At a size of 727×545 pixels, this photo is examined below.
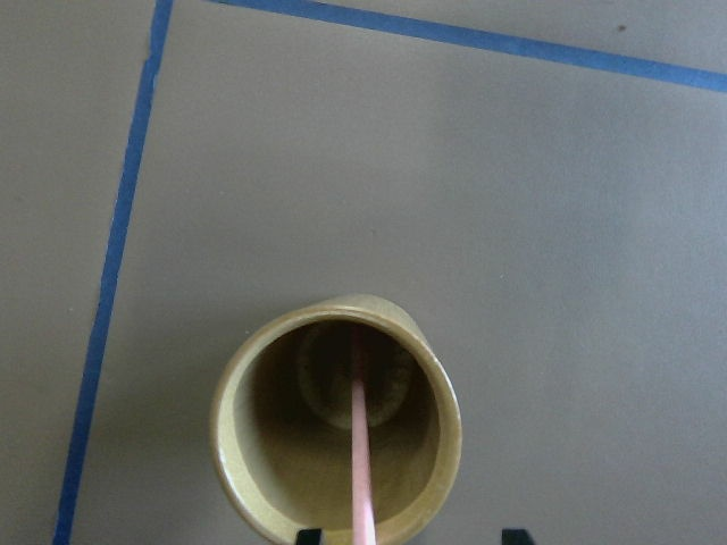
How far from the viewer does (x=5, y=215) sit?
1.009ft

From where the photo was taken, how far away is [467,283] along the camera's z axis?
0.980 feet

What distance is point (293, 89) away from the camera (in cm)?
30.2

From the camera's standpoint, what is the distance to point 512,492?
0.296 m

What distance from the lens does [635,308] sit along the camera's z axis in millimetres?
295

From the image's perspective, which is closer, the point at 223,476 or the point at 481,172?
the point at 223,476

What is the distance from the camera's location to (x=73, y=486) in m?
0.305

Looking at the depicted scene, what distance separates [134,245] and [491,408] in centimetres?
22.5

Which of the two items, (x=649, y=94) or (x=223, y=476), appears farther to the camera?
(x=649, y=94)

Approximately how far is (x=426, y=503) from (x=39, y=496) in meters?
0.255

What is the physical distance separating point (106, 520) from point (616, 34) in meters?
0.404

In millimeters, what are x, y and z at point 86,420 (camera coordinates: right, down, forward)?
(-162, 87, 305)

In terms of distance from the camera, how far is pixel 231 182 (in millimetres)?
303

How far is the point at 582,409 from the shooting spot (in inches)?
11.63

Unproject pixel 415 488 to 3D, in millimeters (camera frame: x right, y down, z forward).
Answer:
(18, 76, 184)

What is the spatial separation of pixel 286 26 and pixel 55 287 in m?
0.203

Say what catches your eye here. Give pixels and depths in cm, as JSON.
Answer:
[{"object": "tan cup", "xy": [232, 454], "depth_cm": 17.8}]
